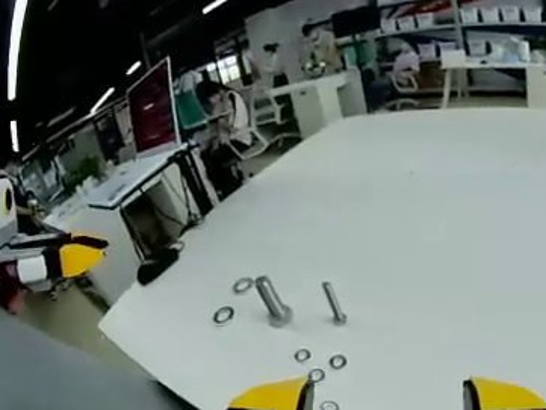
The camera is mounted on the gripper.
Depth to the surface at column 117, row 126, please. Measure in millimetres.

Close to 4716 mm.

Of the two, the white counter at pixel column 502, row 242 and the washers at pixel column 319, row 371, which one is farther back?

I'd go with the white counter.

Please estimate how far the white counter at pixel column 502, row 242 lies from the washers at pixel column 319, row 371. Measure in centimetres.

About 29.8 cm apart.

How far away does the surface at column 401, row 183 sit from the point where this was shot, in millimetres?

About 607 mm.

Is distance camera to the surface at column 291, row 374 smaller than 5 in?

Nope.

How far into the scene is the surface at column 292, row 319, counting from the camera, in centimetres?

38.6 cm from the camera.

